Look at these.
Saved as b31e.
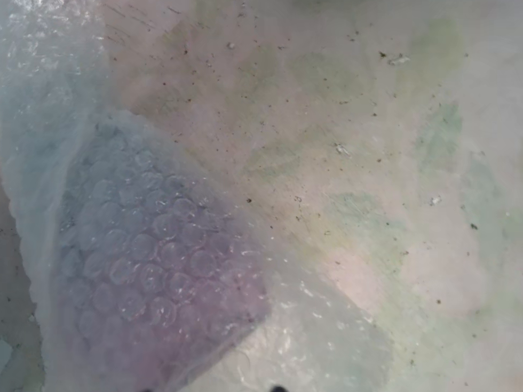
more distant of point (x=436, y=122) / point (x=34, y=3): point (x=436, y=122)
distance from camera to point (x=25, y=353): 8.0 inches
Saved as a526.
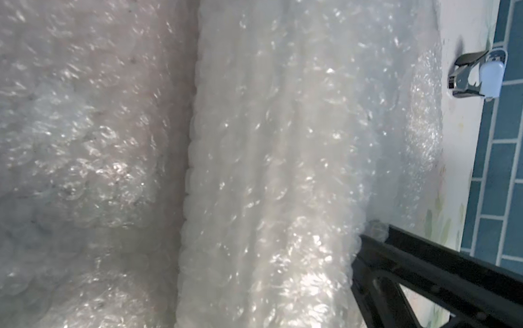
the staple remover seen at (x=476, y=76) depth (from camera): 16.7 inches
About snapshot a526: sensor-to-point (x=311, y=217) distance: 4.0 inches
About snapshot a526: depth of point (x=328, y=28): 4.1 inches
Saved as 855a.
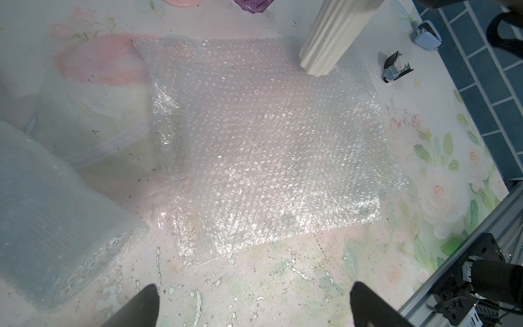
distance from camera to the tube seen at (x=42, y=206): 6.0 inches
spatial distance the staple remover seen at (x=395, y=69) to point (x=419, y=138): 5.6 inches
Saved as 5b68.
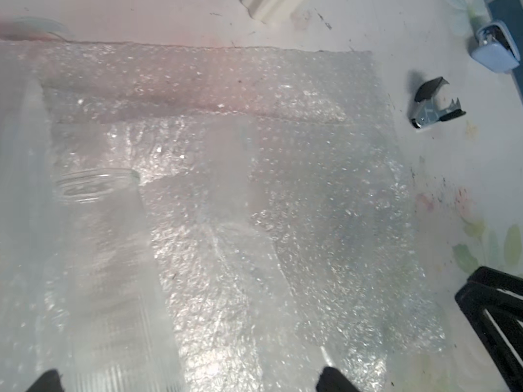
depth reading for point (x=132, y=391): 9.1 inches
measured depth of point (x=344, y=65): 14.8 inches
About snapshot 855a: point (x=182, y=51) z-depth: 11.6 inches
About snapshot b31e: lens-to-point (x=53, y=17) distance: 5.8 inches
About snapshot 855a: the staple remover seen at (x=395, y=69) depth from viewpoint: 16.4 inches
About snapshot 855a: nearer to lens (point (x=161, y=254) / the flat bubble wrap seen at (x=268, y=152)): point (x=161, y=254)
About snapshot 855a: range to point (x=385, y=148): 15.1 inches
